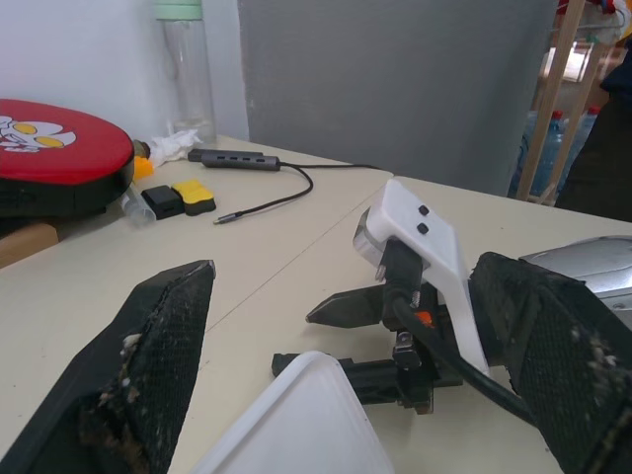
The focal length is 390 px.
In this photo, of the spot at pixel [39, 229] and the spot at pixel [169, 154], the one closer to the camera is the spot at pixel [39, 229].
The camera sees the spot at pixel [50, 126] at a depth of 17.6 in.
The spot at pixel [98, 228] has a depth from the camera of 17.8 in.
